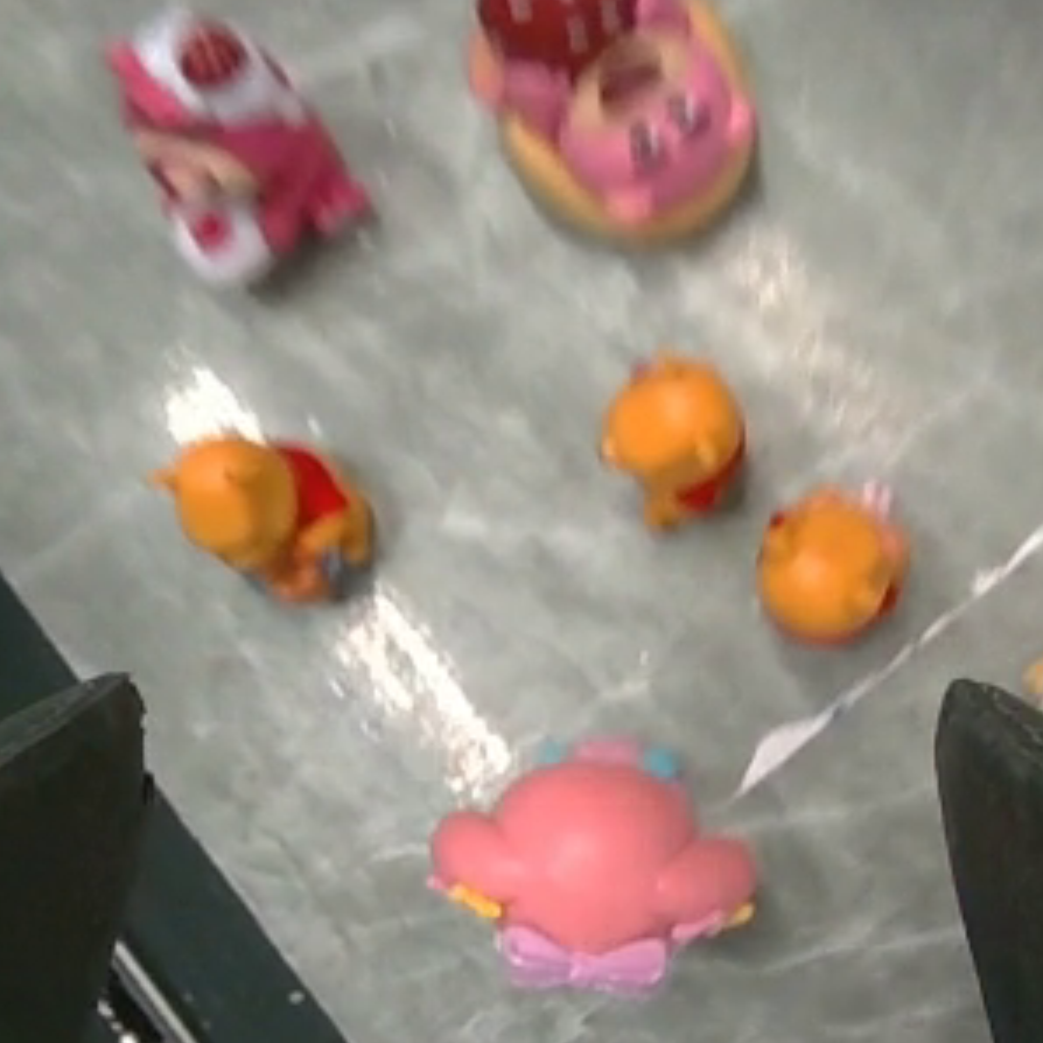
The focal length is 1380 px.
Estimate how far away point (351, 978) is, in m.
0.304
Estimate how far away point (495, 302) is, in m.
0.311
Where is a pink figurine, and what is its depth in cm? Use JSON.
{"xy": [596, 869], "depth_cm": 24.5}
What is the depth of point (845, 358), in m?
0.297
